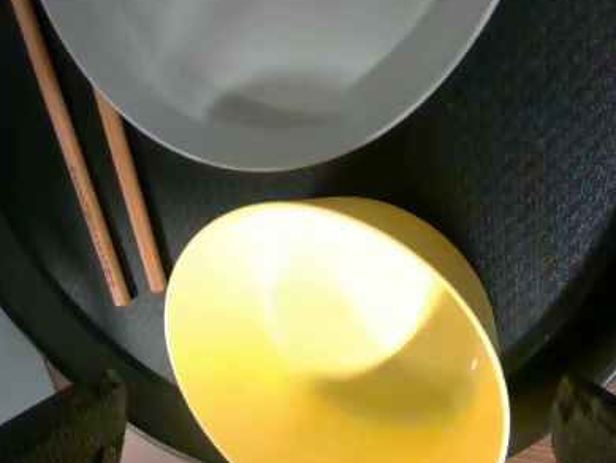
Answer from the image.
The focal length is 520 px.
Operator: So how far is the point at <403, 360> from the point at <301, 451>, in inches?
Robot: 2.1
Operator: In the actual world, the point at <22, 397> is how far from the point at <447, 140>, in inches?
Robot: 12.1
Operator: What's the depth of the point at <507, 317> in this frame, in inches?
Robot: 6.8
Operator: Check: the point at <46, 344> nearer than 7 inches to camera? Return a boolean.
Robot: false
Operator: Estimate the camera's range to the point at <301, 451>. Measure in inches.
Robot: 8.0
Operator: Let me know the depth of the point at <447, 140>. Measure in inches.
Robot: 6.4
